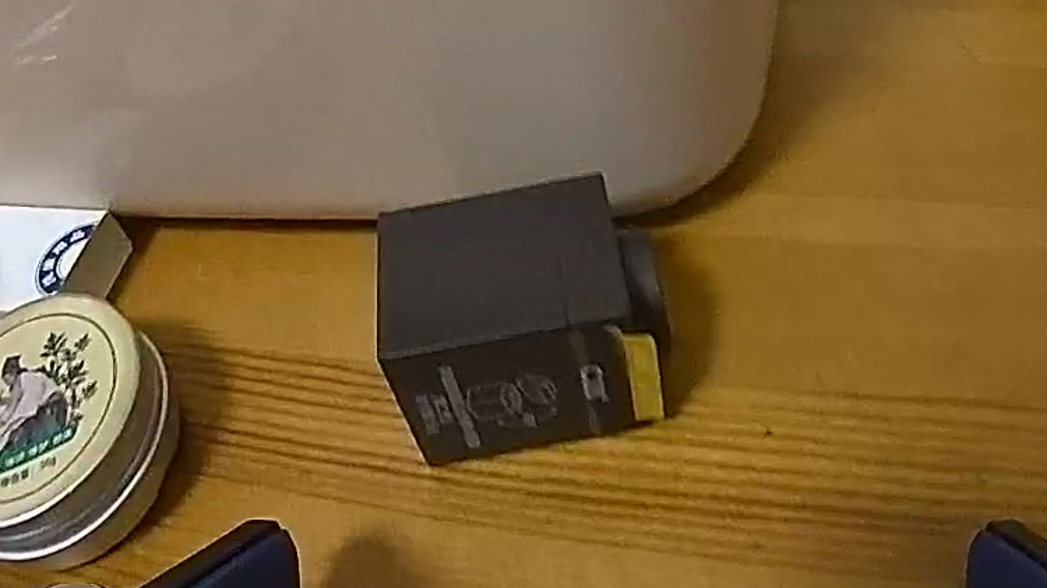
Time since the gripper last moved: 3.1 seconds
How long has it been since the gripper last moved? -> 3.1 seconds
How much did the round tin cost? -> I can't tell the tin's price from the photo.
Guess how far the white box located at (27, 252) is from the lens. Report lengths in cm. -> about 20.3 centimeters
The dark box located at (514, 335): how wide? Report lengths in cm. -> about 4.6 centimeters
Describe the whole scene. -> A dark box with pale markings and a yellow patch sits on a wooden surface, in front of a large whitish object with a rounded corner. On the left are a round tin with a picture of a person and a plant on its lid, and part of a white carton with a dark blue emblem. Two dark blue gripper tips show at the bottom edge.
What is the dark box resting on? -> A wooden surface
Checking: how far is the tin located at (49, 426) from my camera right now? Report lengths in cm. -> about 16.4 centimeters
